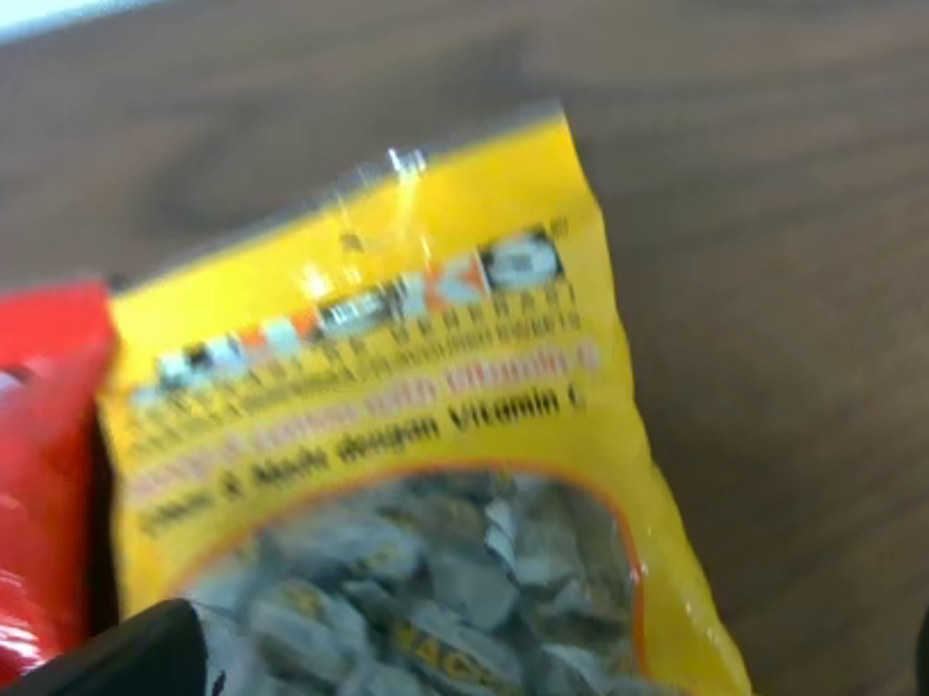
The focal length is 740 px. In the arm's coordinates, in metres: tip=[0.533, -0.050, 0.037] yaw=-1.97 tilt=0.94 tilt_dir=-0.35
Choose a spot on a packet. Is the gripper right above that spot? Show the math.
Packet: pixel (564, 660)
Spot straight below the gripper: (557, 682)
Gap right in the picture: about 0.001 m
Gap up in the picture: about 0.004 m
Picture right, in the arm's axes = (cos(yaw), sin(yaw)) = (cos(-1.97), sin(-1.97)) = (-0.389, -0.921)
Picture up, in the arm's axes = (-sin(yaw), cos(yaw)) = (0.921, -0.389)
Move = gap right * picture right + gap up * picture up = 0.001 * (-0.389, -0.921) + 0.004 * (0.921, -0.389) = (0.003, -0.002) m
New position = tip + move = (0.533, -0.050) + (0.003, -0.002) = (0.536, -0.052) m
Distance to move = sqrt(0.003^2 + (-0.002)^2) = 0.004 m
Lined up (within 0.02 m)? 0.004 < 0.02, so yes
